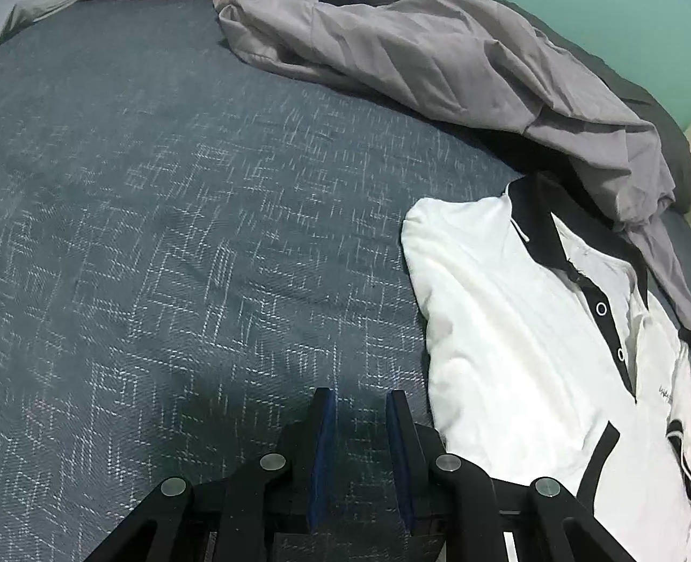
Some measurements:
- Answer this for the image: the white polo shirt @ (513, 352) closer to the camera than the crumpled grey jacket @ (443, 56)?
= Yes
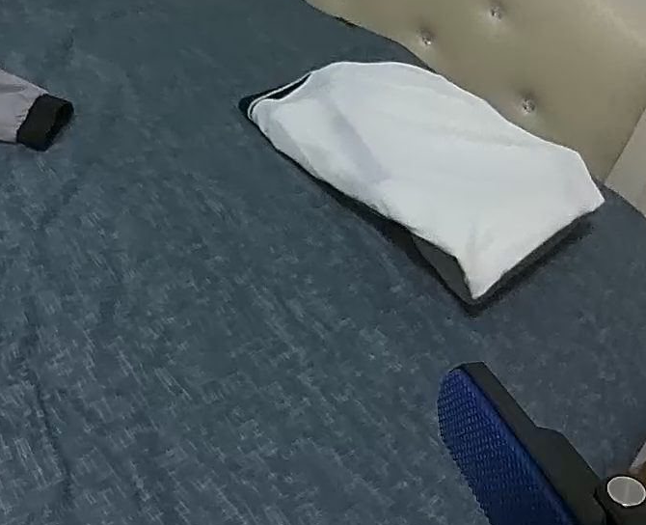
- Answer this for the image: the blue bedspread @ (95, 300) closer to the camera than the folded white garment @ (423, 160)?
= Yes
